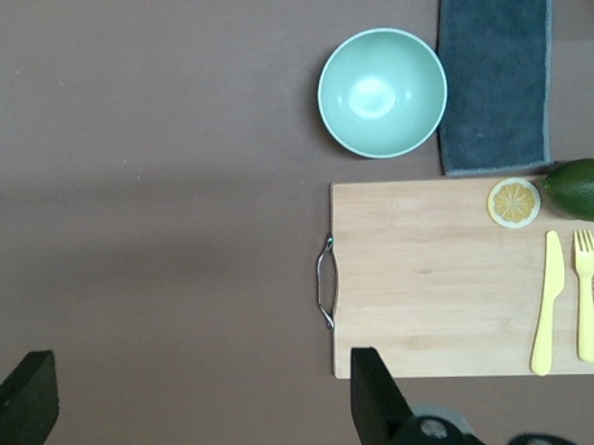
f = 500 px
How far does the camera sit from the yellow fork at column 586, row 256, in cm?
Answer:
In camera coordinates, the yellow fork at column 586, row 256 has a depth of 56.4 cm.
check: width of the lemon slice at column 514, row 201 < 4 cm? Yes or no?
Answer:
no
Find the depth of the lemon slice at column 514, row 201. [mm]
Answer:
The lemon slice at column 514, row 201 sits 563 mm from the camera.
